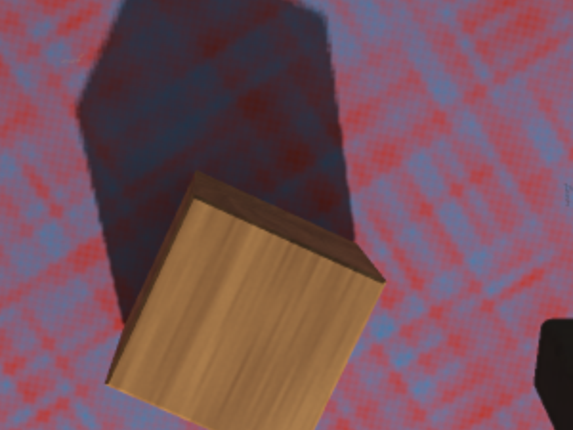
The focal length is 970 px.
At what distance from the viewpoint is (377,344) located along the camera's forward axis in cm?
20.2

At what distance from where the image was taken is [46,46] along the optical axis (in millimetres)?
187

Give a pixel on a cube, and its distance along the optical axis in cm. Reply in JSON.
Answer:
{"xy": [245, 320], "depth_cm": 16.2}

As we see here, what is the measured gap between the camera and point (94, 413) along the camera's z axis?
0.655 feet

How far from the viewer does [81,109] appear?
19.0 cm

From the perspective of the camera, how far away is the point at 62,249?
0.636 feet

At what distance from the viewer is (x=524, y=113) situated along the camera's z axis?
0.197 m

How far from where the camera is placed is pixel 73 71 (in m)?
0.189

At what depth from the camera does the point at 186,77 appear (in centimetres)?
19.0
